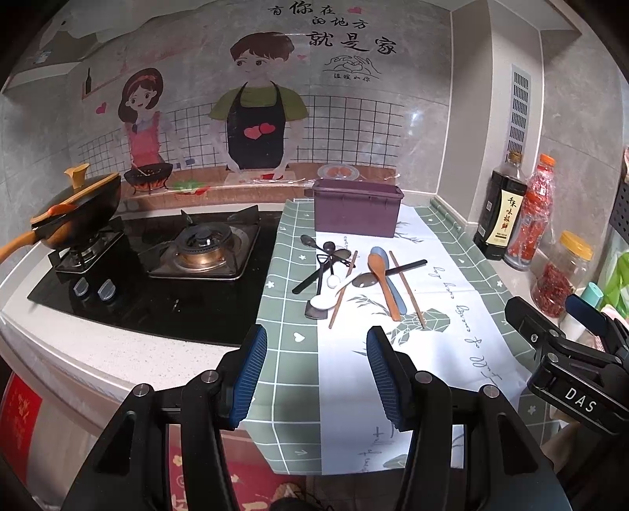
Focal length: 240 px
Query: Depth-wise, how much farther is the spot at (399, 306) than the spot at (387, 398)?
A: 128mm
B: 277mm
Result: B: 277mm
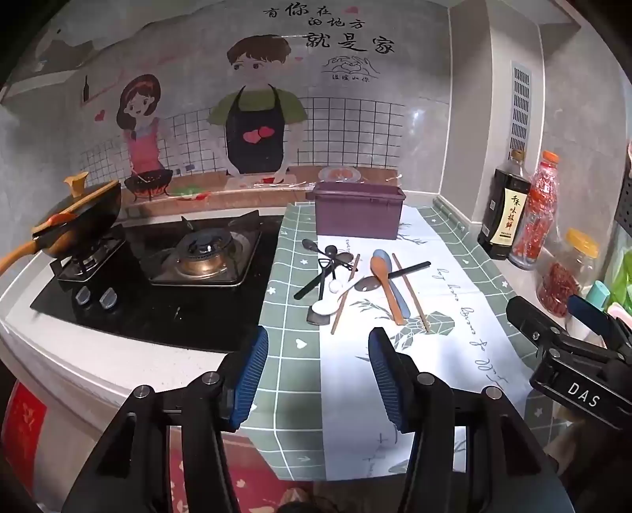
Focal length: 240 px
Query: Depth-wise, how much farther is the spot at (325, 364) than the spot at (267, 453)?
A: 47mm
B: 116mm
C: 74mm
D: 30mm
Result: C: 74mm
